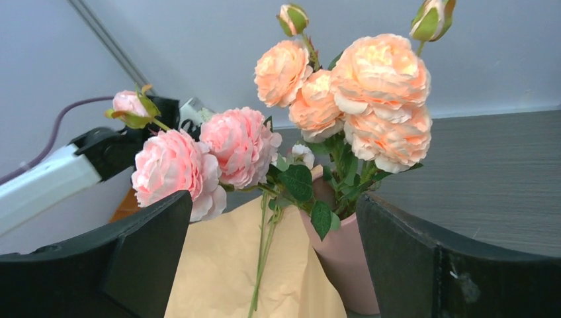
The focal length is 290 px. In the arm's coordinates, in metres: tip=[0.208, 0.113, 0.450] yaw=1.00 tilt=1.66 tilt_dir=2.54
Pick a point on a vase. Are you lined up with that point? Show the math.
Vase: at (339, 250)
Where the gripper would land if it went straight down: below the image
Offset right in the image ≈ 0.002 m
Offset up in the image ≈ 0.077 m
Image right, in the arm's axes = (cos(yaw), sin(yaw)) = (cos(1.00), sin(1.00)) = (0.540, 0.841)
Image up, in the arm's axes = (-sin(yaw), cos(yaw)) = (-0.841, 0.540)
Move = offset right × image right + offset up × image up = 0.002 × (0.540, 0.841) + 0.077 × (-0.841, 0.540) = (-0.064, 0.043) m
Goal = tip + move = (0.208, 0.113) + (-0.064, 0.043) = (0.144, 0.156) m
Distance to move = √((-0.064)² + 0.043²) = 0.077 m
Lined up (within 0.02 m)? 0.077 ≥ 0.02, so no
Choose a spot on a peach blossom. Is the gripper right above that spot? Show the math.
Peach blossom: at (283, 69)
Where the gripper would land if it went straight down: below the image
Offset right in the image ≈ 0.004 m
Offset up in the image ≈ 0.168 m
Image right, in the arm's axes = (cos(yaw), sin(yaw)) = (cos(1.00), sin(1.00)) = (0.540, 0.841)
Image up, in the arm's axes = (-sin(yaw), cos(yaw)) = (-0.841, 0.540)
Move = offset right × image right + offset up × image up = 0.004 × (0.540, 0.841) + 0.168 × (-0.841, 0.540) = (-0.139, 0.094) m
Goal = tip + move = (0.208, 0.113) + (-0.139, 0.094) = (0.069, 0.207) m
Distance to move = √((-0.139)² + 0.094²) = 0.168 m
Lined up (within 0.02 m)? 0.168 ≥ 0.02, so no
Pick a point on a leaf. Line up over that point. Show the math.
Leaf: at (295, 178)
Where the gripper would land if it went straight down: below the image
Offset right in the image ≈ -0.013 m
Offset up in the image ≈ 0.095 m
Image right, in the arm's axes = (cos(yaw), sin(yaw)) = (cos(1.00), sin(1.00)) = (0.540, 0.841)
Image up, in the arm's axes = (-sin(yaw), cos(yaw)) = (-0.841, 0.540)
Move = offset right × image right + offset up × image up = -0.013 × (0.540, 0.841) + 0.095 × (-0.841, 0.540) = (-0.087, 0.040) m
Goal = tip + move = (0.208, 0.113) + (-0.087, 0.040) = (0.121, 0.153) m
Distance to move = √((-0.087)² + 0.040²) = 0.096 m
Lined up before moving (within 0.02 m)? 0.096 ≥ 0.02, so no
